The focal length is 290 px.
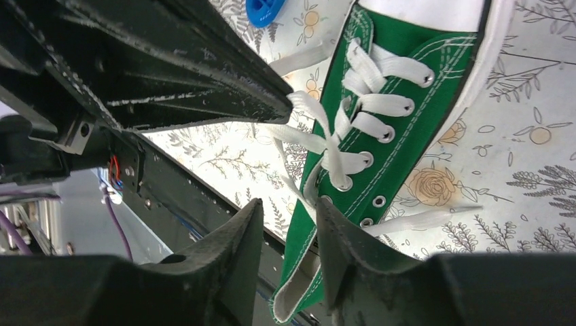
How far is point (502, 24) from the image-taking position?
14.5cm

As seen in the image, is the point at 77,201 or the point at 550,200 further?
the point at 77,201

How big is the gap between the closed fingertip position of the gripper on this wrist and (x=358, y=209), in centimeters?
4.7

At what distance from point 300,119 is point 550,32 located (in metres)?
0.166

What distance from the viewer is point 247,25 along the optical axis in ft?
0.891

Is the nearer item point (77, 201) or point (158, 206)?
point (158, 206)

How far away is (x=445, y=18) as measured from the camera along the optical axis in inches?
5.63

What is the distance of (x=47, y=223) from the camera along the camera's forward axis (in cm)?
80.7

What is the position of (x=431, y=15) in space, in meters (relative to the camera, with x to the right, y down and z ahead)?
(0.070, -0.075, 0.145)

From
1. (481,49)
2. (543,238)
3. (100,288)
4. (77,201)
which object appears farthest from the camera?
(77,201)

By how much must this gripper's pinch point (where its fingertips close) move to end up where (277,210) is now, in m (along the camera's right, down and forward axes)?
(-0.012, 0.026, 0.140)

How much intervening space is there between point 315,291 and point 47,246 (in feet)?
3.223

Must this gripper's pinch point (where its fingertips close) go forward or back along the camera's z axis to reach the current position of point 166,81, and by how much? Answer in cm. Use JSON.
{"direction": "back", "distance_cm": 2.7}

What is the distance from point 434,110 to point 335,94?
0.062 m

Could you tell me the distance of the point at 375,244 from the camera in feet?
0.282

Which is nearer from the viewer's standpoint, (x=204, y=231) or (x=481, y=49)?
(x=481, y=49)

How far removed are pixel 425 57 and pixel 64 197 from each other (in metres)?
0.814

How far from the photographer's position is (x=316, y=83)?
0.787ft

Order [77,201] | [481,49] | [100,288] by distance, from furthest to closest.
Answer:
[77,201], [481,49], [100,288]

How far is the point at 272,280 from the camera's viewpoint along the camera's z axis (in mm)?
309

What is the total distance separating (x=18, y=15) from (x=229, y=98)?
0.071 meters

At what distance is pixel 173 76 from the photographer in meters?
0.120

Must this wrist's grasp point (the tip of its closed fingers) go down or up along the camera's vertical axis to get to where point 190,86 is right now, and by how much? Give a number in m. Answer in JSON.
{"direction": "up", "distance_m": 0.052}

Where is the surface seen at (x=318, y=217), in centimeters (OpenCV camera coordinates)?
(1.4, 2.6, 15.1)

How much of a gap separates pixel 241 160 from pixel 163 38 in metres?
0.215

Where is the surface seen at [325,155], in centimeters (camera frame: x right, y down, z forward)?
(1.9, -0.6, 16.5)

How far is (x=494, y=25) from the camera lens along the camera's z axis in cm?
14.3
